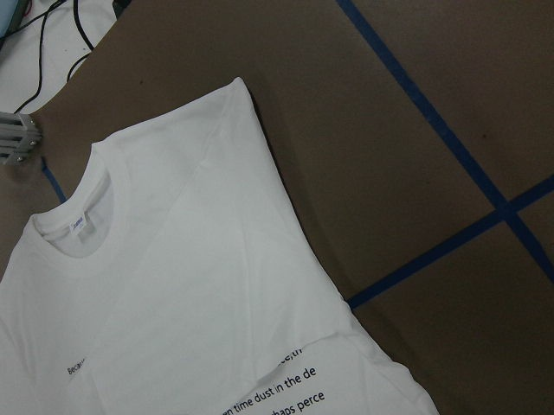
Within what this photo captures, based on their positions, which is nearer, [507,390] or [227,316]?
[507,390]

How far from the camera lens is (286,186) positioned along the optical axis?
38.5 centimetres

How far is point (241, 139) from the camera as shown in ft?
1.30

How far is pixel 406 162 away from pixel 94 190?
362 mm

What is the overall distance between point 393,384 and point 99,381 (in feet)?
1.19

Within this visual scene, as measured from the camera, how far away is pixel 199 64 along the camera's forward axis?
0.42 m

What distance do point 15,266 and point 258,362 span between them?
1.259 feet

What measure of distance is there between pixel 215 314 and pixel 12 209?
34.3 cm

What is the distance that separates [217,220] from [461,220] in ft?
0.76

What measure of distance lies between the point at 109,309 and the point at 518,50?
49.3cm

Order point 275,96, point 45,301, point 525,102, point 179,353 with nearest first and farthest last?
point 525,102
point 275,96
point 179,353
point 45,301

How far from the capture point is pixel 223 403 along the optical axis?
1.392 feet

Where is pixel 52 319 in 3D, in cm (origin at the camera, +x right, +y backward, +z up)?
(-29.9, -52.9, -15.0)

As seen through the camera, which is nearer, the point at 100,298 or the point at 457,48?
the point at 457,48

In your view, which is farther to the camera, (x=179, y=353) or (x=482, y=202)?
(x=179, y=353)

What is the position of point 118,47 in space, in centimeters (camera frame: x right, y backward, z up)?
(-18.4, -45.9, 18.2)

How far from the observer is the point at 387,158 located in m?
0.35

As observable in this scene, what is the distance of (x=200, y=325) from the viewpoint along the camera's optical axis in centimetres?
43.2

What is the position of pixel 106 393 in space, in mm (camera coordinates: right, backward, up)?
(-212, -495, -233)

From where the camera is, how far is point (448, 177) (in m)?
0.33

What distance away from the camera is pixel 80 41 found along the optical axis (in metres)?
0.62

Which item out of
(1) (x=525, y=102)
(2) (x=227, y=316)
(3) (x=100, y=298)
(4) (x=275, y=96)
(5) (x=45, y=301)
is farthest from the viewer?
(5) (x=45, y=301)

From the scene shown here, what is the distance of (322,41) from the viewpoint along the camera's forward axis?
0.36 metres
